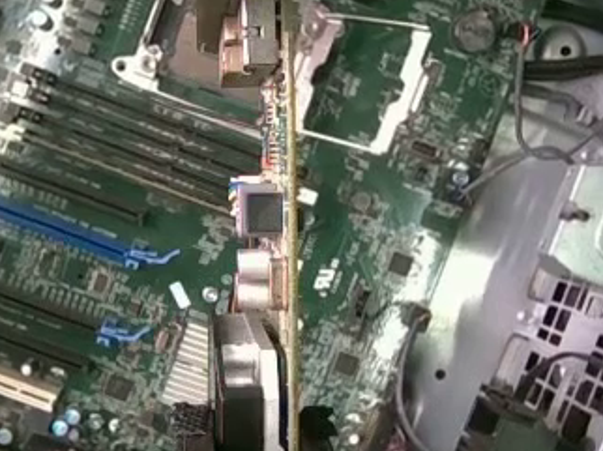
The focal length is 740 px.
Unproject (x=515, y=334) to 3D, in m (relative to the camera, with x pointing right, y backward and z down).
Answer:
(0.115, -0.416, 0.059)

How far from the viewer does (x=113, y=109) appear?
36.0 cm

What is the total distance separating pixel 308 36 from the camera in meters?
0.367

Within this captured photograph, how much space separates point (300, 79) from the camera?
0.364 meters

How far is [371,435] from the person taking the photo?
0.391 meters

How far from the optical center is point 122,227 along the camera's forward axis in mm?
365

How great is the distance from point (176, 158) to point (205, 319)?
0.271 ft

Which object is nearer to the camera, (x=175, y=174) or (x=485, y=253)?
(x=175, y=174)

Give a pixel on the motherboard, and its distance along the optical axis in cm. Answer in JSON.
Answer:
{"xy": [45, 113], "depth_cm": 35.5}

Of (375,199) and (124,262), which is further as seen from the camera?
(375,199)

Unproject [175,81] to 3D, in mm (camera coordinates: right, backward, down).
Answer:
(-63, -364, -72)

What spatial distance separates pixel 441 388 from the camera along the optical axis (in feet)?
1.347

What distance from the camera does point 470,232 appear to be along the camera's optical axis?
0.408 m

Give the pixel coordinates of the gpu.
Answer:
(259,261)

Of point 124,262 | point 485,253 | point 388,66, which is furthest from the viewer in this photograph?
point 485,253

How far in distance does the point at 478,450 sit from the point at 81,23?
0.273 meters

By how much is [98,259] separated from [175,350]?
0.200 feet

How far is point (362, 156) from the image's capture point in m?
0.382

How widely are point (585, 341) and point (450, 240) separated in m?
0.078
